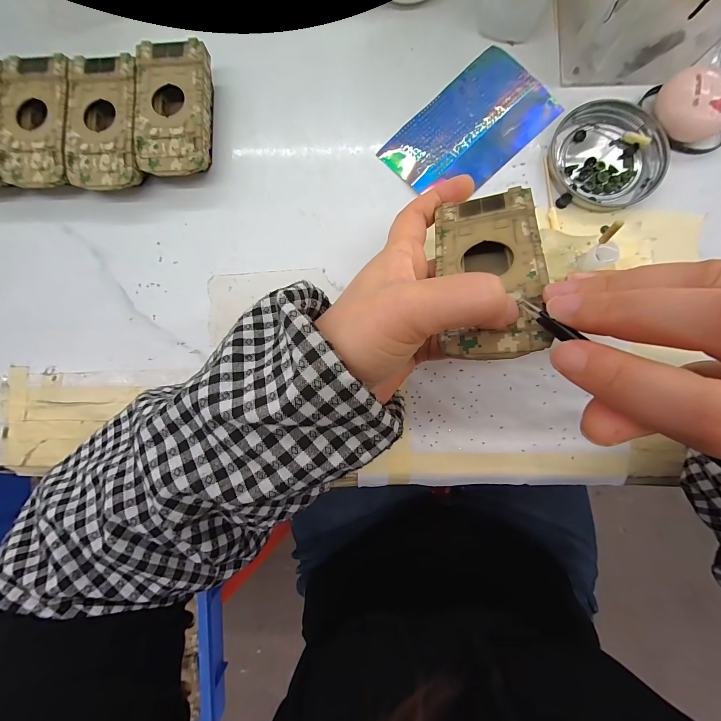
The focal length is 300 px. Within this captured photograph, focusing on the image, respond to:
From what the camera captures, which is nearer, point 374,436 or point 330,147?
point 374,436

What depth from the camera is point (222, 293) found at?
0.757ft

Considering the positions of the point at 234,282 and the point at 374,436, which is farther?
the point at 234,282

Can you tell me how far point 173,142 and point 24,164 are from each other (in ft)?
0.371

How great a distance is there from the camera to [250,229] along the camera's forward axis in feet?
0.768

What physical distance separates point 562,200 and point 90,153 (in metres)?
0.343

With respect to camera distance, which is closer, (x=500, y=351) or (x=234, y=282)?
(x=500, y=351)

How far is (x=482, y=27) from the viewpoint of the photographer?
0.772 ft

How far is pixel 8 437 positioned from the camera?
229 mm

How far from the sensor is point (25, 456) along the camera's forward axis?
229 mm

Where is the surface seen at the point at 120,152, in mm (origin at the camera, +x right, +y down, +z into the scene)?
(-172, -149, 217)

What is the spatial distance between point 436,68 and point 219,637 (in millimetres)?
751

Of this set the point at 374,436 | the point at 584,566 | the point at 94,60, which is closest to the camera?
the point at 374,436

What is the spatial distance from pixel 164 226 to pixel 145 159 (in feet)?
0.144

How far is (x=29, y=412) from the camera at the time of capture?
0.231 metres

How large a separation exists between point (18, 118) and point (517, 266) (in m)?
0.363

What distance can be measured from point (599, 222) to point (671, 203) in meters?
0.051

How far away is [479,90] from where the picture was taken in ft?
0.764

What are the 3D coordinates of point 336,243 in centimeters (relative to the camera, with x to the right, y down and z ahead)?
(-1.9, -8.9, 23.1)

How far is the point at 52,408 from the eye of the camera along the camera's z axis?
0.228 meters

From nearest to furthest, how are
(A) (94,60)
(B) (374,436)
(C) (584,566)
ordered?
(B) (374,436)
(A) (94,60)
(C) (584,566)

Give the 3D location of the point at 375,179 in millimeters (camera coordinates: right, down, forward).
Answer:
(12, -139, 232)

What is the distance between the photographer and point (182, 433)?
136 millimetres
